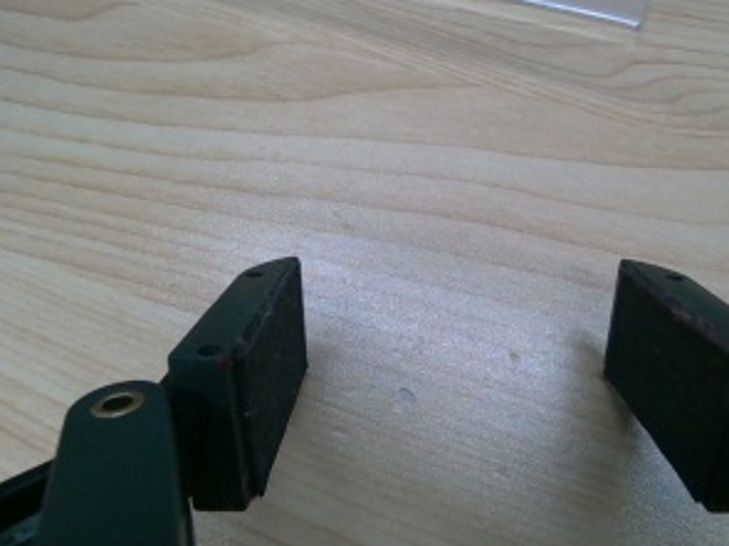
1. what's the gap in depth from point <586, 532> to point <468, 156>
Approximately 4 cm.
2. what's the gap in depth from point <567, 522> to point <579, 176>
Approximately 4 cm.
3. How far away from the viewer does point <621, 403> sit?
About 10 cm.
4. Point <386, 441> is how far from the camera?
I'd say 10 cm.
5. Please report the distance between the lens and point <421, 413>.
Roughly 10 cm.
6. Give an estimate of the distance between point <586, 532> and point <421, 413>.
Roughly 3 cm in a straight line.
